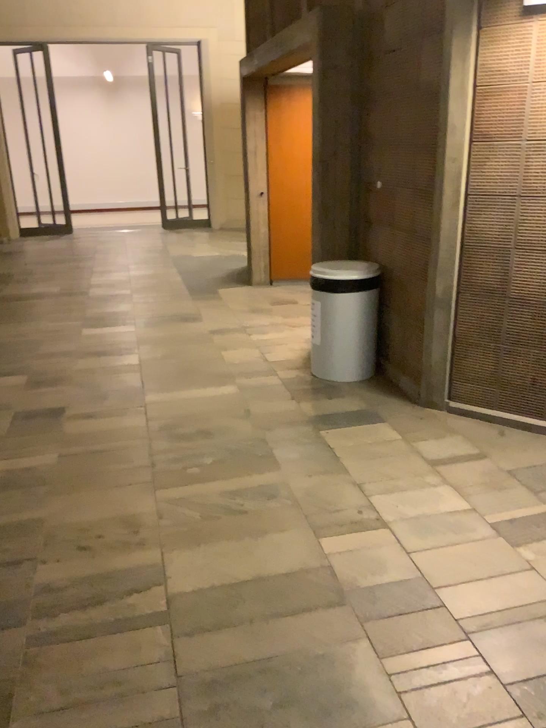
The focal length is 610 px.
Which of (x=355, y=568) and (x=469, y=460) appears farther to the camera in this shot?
(x=469, y=460)

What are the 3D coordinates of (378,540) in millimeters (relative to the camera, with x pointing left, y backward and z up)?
(-417, -2383, -723)

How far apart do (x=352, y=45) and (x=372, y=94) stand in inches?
13.0

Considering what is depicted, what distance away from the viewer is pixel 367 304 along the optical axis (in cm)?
387

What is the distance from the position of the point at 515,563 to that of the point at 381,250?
231cm

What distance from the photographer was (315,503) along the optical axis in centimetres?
264

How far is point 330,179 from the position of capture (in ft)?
13.4

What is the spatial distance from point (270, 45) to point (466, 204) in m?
2.73

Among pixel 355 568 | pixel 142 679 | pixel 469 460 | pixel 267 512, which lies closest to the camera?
pixel 142 679

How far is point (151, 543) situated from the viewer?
2387mm

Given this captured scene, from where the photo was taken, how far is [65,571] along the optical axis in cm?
223

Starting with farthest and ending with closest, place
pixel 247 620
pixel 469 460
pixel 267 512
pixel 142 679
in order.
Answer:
pixel 469 460 → pixel 267 512 → pixel 247 620 → pixel 142 679

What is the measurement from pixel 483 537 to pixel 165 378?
237 cm

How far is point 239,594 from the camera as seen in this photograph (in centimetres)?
210

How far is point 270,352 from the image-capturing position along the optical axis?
4.51m

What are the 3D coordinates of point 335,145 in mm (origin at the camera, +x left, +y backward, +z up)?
(-420, -4008, 1391)

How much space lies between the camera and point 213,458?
306cm

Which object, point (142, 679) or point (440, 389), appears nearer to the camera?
point (142, 679)

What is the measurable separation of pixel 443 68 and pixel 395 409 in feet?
5.99

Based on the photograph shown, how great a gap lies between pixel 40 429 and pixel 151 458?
0.76 metres

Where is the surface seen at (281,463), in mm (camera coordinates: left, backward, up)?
(-48, -2988, -529)

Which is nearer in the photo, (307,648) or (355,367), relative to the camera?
(307,648)

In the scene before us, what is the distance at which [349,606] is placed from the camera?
2.05 m
